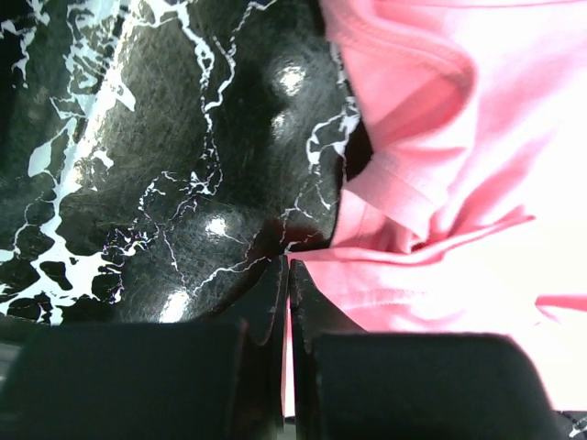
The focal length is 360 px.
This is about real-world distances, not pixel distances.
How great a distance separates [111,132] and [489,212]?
0.17 meters

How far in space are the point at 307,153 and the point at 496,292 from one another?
131mm

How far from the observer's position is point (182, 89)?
0.442ft

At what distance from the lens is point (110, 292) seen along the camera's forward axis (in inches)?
6.75

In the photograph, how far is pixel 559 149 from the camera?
16.3 centimetres

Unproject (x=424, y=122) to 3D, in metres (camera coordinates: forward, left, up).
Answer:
(0.132, -0.048, 0.038)

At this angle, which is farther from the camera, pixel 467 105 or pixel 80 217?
pixel 80 217

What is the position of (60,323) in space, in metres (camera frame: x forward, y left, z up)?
(0.179, 0.119, -0.050)

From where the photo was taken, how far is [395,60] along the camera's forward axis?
0.423ft

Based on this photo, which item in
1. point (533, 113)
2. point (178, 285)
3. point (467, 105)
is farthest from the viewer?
point (178, 285)

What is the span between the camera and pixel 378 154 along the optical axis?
0.466 feet

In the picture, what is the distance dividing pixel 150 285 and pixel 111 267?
0.066ft

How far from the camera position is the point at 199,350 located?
0.108 ft

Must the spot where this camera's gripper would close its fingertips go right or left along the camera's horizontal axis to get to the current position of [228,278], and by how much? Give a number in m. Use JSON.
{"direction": "left", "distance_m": 0.031}

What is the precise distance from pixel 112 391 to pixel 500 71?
163mm

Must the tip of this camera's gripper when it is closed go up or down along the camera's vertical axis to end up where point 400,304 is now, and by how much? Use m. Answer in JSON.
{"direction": "down", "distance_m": 0.021}

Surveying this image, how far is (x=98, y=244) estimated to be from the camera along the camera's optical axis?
0.16 metres

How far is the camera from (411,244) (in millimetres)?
162

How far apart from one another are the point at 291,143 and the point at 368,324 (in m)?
0.10

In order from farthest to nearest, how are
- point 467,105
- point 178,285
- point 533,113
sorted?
point 178,285 > point 533,113 > point 467,105

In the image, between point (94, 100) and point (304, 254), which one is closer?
point (94, 100)

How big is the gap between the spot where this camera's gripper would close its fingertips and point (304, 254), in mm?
32

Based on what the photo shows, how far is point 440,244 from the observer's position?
6.59 inches

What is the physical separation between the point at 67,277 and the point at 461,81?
185mm

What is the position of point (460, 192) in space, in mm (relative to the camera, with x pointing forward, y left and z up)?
(160, -75, 14)

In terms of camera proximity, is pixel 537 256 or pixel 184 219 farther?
pixel 537 256

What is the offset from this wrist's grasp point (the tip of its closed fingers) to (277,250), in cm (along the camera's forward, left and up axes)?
(2.9, 0.7, 0.6)
